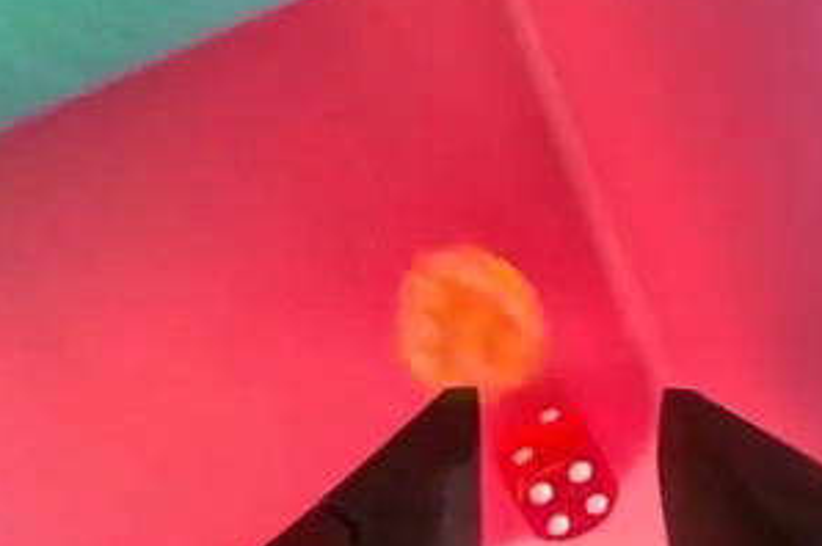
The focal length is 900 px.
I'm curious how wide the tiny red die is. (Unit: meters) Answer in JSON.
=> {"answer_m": 0.013}
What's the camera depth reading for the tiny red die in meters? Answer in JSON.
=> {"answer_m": 0.122}
